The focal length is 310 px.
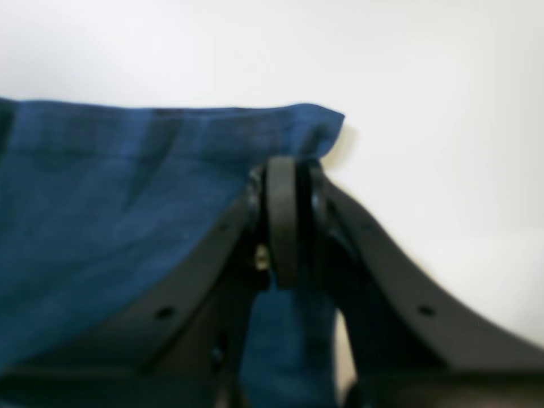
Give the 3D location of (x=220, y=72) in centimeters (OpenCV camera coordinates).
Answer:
(-2.0, -5.1, 12.1)

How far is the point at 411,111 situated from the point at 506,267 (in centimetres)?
7.3

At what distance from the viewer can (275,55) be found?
0.390ft

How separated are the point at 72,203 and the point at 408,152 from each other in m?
0.13

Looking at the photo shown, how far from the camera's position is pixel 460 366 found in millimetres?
44

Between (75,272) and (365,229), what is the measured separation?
11.3 centimetres

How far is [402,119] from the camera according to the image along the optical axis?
0.12m

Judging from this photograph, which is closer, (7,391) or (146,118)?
(7,391)

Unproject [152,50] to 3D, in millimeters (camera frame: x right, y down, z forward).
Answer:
(-46, -59, 124)

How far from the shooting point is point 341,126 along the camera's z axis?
0.12 meters

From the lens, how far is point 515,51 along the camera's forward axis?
0.359 ft

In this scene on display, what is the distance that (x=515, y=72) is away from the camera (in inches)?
4.33

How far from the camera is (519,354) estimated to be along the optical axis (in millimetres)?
46

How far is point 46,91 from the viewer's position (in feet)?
0.42

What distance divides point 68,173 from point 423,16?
0.15 m

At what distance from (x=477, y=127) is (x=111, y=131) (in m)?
0.14

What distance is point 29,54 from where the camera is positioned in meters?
0.13

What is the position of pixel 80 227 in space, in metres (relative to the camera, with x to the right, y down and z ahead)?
(-0.074, 0.009, 0.127)

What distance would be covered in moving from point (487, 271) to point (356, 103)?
0.09 metres

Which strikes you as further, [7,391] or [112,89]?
[112,89]

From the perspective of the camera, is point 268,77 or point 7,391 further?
point 268,77
